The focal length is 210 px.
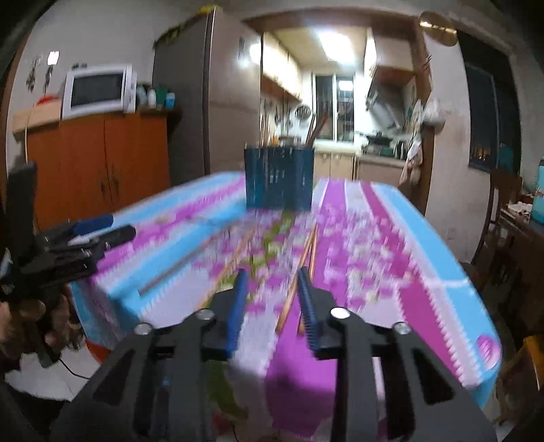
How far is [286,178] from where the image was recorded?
0.404 meters

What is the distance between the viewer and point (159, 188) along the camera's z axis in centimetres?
104.6

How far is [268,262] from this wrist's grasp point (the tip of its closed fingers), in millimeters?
137

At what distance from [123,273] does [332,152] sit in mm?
3227

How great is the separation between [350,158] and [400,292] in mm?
3100

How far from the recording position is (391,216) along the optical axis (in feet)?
1.376

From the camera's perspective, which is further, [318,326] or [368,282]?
[368,282]

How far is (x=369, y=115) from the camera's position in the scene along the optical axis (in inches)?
113.39

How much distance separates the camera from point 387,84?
1.639 m

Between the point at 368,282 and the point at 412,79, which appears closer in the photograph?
the point at 368,282

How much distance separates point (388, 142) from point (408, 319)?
7.833 feet

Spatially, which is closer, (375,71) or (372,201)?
(372,201)

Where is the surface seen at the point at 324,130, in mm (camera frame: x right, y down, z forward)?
(933, -1715, 3410)

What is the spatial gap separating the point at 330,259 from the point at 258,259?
0.314ft

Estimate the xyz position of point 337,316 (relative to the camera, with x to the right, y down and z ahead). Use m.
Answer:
(0.025, 0.036, 0.074)

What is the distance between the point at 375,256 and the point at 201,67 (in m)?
1.229

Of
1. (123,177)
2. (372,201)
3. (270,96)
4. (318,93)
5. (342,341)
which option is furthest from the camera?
(318,93)

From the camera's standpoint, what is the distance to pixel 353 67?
8.503 feet

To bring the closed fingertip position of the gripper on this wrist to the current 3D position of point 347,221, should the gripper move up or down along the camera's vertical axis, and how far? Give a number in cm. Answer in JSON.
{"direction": "up", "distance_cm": 4.3}

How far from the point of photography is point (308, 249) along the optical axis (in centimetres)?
29.5

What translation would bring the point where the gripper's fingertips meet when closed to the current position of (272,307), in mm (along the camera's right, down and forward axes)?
(-2, 44, 62)

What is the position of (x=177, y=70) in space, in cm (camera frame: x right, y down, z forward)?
(-59.9, -97.1, 93.8)

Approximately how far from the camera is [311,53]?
2274 mm

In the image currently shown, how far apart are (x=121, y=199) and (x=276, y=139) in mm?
2709

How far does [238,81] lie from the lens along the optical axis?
3.542 feet

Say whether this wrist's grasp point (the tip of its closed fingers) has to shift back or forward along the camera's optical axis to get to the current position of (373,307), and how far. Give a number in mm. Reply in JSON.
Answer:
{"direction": "forward", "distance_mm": 54}

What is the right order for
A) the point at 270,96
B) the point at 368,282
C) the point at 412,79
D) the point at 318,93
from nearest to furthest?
the point at 368,282 → the point at 412,79 → the point at 270,96 → the point at 318,93
